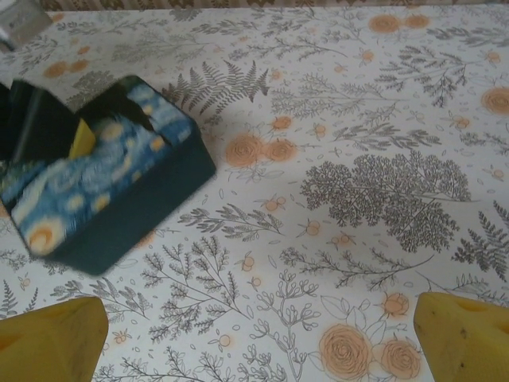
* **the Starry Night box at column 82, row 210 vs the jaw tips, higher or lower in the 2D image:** higher
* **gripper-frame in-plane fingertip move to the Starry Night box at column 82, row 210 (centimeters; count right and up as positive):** -14.4, -5.0
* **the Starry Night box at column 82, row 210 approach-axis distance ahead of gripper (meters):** 0.155
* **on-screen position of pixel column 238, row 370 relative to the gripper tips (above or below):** below
